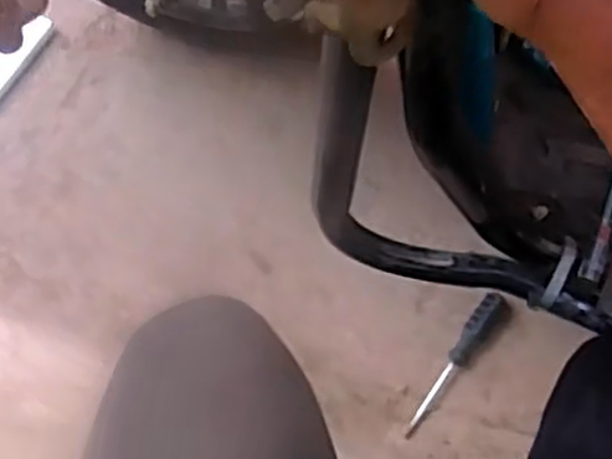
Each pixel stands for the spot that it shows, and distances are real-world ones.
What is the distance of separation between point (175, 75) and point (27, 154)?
0.222 metres

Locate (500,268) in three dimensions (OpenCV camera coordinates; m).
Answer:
(0.163, 0.033, 0.677)

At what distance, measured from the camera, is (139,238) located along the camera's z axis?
3.806ft

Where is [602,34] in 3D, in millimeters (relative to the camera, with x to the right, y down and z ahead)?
(116, -77, 308)

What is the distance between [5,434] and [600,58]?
87.8cm

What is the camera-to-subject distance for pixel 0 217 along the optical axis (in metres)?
1.167

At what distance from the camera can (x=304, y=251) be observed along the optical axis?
1.041 m

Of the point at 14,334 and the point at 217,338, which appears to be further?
the point at 14,334

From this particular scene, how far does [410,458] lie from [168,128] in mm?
561

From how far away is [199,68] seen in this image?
1193mm

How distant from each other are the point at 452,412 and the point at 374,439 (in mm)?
93

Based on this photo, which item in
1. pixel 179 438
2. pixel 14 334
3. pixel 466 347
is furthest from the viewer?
pixel 14 334

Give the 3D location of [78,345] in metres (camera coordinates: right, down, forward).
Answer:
(-0.271, 0.141, 1.092)

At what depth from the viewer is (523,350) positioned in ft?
3.090

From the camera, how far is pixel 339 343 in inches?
39.59

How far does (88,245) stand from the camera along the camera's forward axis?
115.8 centimetres

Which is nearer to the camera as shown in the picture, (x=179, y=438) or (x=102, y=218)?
(x=179, y=438)

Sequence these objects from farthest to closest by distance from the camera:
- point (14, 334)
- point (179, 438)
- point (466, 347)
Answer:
1. point (14, 334)
2. point (466, 347)
3. point (179, 438)

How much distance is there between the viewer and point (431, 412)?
949 mm

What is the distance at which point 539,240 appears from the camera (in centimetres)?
69.7

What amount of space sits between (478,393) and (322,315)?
21.1 centimetres

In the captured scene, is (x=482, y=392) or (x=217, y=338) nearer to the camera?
(x=217, y=338)

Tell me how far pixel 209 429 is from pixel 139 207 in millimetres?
591
